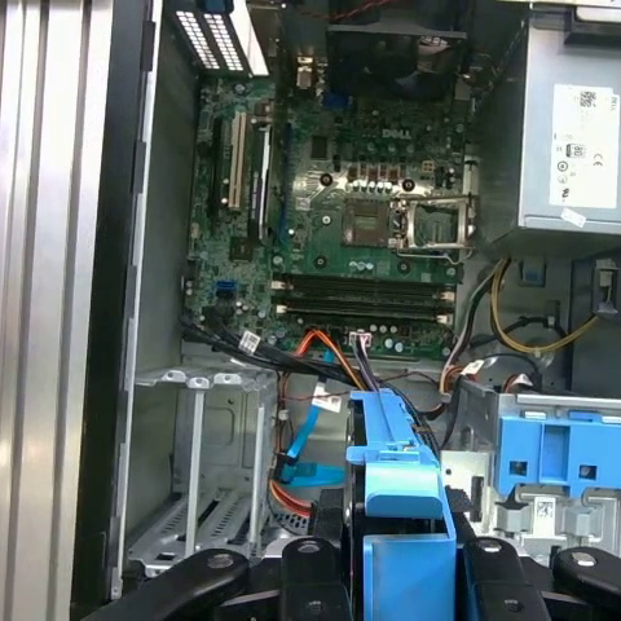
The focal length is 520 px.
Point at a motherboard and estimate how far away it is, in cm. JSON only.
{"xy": [335, 203], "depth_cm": 46.4}
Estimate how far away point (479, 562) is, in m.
0.106
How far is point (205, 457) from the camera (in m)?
0.471
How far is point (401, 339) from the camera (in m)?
0.459
